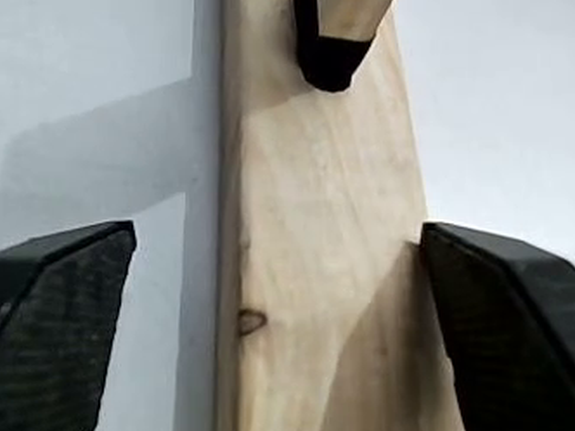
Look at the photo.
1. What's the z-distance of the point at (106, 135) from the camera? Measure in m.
About 0.109 metres.
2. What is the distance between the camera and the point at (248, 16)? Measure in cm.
About 10.5 centimetres.
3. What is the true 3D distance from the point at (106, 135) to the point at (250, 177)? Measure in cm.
About 3.9 centimetres.
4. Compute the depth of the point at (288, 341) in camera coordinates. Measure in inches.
About 3.2 inches.
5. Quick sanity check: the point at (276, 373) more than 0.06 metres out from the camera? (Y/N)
Y.
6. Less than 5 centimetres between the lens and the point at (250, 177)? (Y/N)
N.
